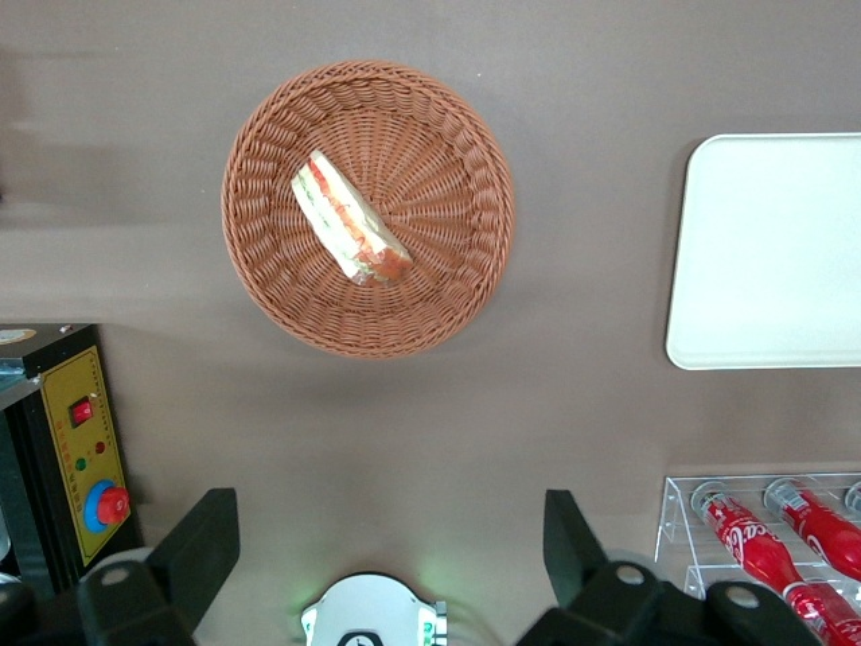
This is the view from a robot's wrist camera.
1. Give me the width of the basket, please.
Looks like 292mm.
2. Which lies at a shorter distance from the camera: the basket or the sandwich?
Pretty sure it's the sandwich.
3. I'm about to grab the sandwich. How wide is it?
Probably around 55mm.
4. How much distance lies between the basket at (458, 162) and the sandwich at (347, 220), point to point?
About 148mm apart.
